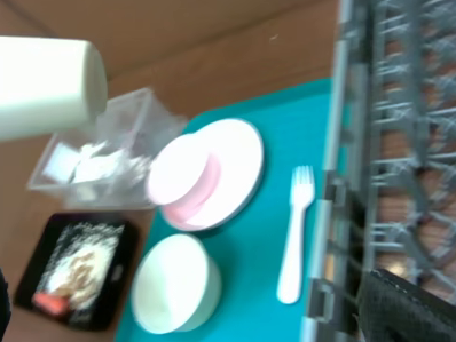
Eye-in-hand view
To bring the tool in line with the grey dish rack near (437, 199), nudge it right.
The small pink bowl near (182, 179) sits 44.3 cm from the gripper's fingertips.
The range from the camera to the grey dish rack near (437, 199) is 34.0 cm.
